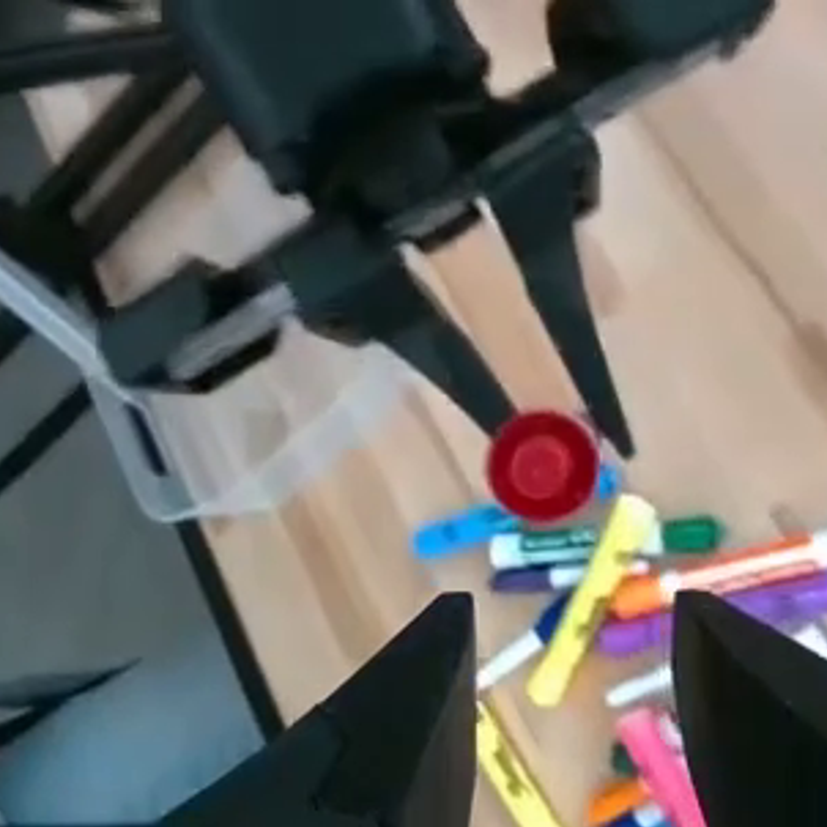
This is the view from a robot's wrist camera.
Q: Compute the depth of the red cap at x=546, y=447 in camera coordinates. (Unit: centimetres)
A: Its depth is about 14.4 cm.
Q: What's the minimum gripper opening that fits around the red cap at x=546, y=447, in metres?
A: Just about 0.018 m.
